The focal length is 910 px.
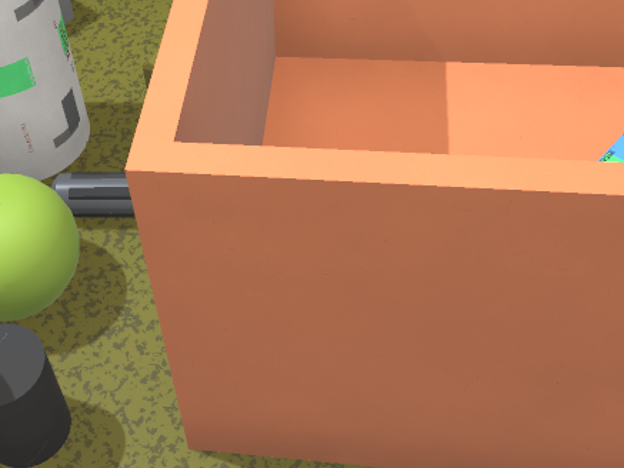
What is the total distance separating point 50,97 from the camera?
43.8cm

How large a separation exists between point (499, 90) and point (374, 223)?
0.28 m

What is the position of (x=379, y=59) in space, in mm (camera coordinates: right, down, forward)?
(39, -102, 530)

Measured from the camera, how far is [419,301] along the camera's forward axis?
28.6 cm

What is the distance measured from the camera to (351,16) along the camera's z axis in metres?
0.51

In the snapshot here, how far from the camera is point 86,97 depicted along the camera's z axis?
0.52 m

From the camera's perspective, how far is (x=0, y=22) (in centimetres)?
39.0

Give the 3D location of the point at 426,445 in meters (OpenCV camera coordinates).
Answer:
(0.043, 0.080, 0.359)

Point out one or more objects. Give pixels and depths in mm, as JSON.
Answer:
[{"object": "cylinder", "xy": [12, 394], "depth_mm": 338}]

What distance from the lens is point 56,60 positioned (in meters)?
0.43

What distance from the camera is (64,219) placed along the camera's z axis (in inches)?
15.76

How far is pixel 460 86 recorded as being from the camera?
0.52m
